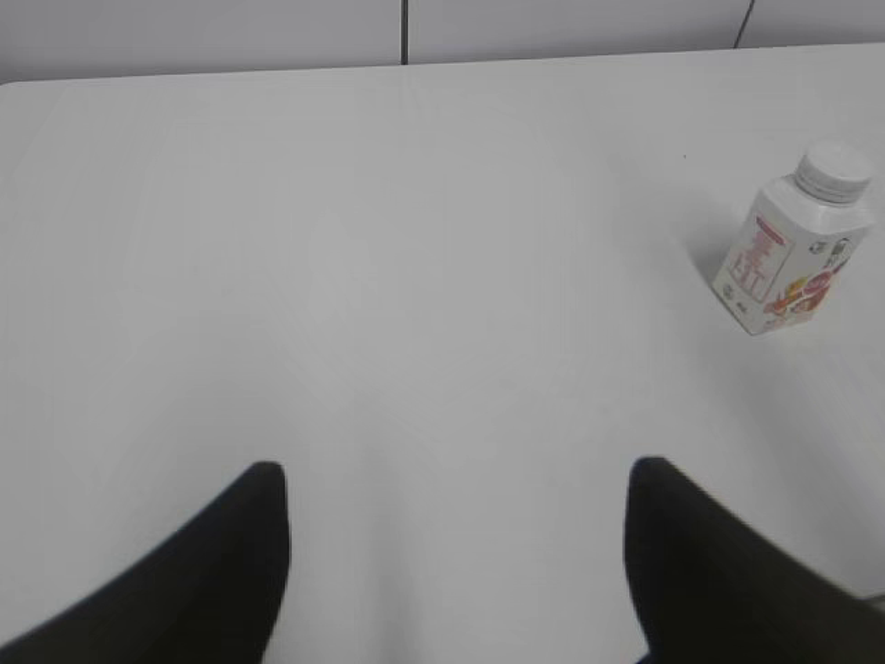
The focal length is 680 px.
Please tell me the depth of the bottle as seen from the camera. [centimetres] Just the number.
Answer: 43.3
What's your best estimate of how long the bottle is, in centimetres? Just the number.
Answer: 12.9
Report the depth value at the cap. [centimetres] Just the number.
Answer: 41.2
